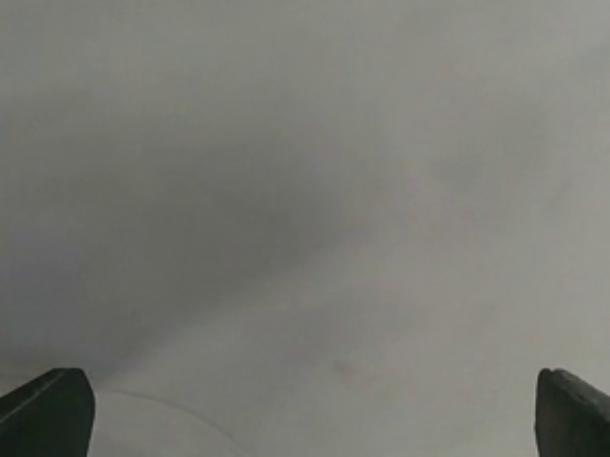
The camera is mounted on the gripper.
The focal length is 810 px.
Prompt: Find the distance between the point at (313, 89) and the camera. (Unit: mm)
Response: 175

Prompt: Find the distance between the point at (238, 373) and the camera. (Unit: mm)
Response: 192

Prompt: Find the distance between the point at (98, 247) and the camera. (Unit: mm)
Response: 170

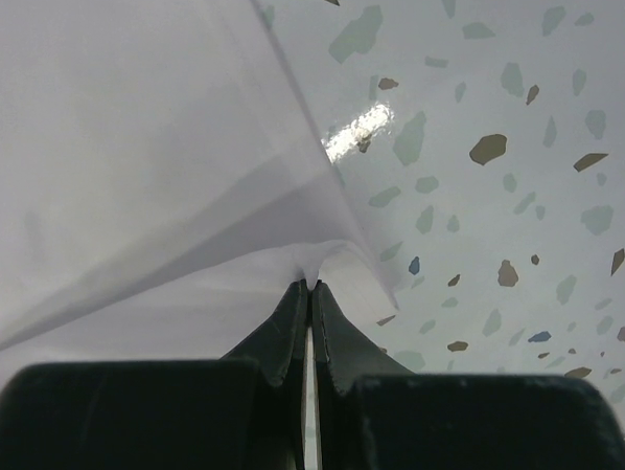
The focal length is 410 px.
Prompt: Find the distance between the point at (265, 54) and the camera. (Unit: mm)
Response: 168

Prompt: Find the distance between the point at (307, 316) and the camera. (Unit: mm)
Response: 113

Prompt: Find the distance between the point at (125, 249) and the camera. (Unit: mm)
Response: 196

